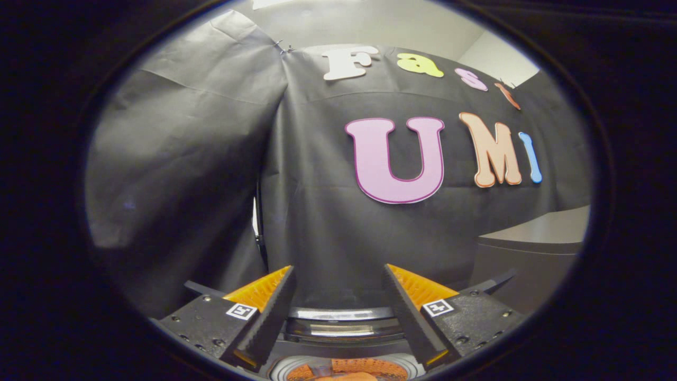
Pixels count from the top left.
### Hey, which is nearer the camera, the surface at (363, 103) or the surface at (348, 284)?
The surface at (348, 284) is closest.

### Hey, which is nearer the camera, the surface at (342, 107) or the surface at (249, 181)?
The surface at (249, 181) is closest.

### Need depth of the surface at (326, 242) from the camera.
42.2 cm or so.

